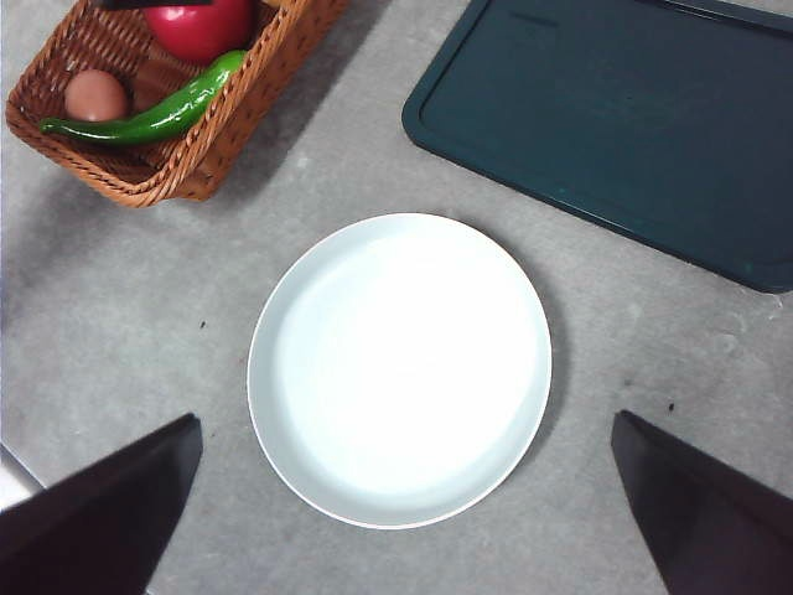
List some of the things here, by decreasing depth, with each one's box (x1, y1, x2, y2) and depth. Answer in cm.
1. brown egg: [64, 69, 128, 121], 42.5 cm
2. red apple: [144, 0, 255, 66], 42.2 cm
3. green chili pepper: [40, 51, 245, 145], 41.0 cm
4. brown wicker basket: [6, 0, 347, 207], 36.2 cm
5. dark green tray: [403, 0, 793, 291], 34.0 cm
6. white plate: [248, 214, 551, 528], 33.8 cm

